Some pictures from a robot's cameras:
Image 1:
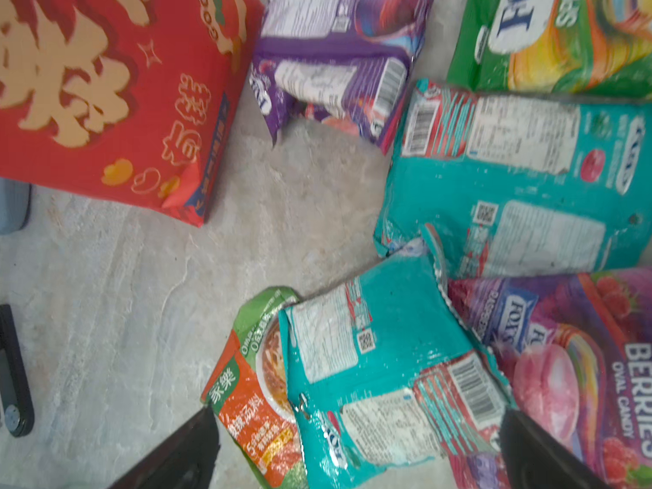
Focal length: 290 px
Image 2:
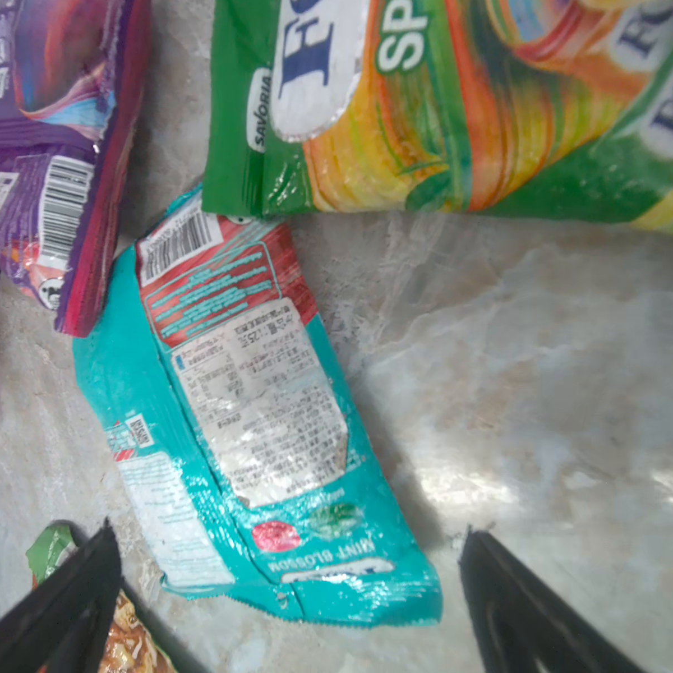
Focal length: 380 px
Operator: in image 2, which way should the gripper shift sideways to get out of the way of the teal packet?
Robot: Right
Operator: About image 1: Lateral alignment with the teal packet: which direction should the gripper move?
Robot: Right
